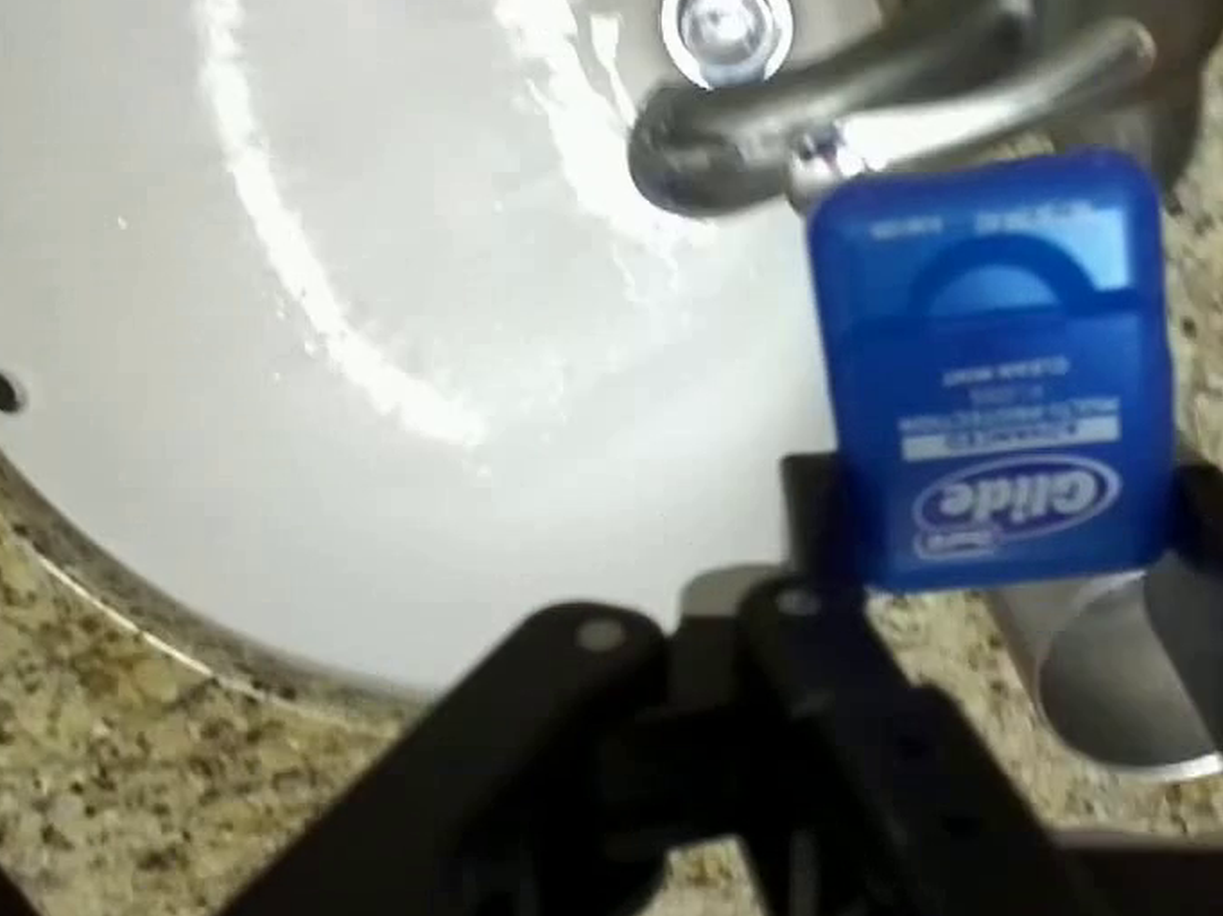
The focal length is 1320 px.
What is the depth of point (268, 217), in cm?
48.2
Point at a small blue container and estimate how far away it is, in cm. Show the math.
Location: (988, 264)
Edge pixels: (977, 169), (1029, 578)
Span in the image = √((1029 - 977)² + (578 - 169)²) = 412 px
Actual span ≈ 4.8 cm
Distance from the camera = focal length × actual span / span in the image = 1320 × 4.8 / 412 = 15.4 cm
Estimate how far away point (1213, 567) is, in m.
0.150
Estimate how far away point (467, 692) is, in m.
0.109
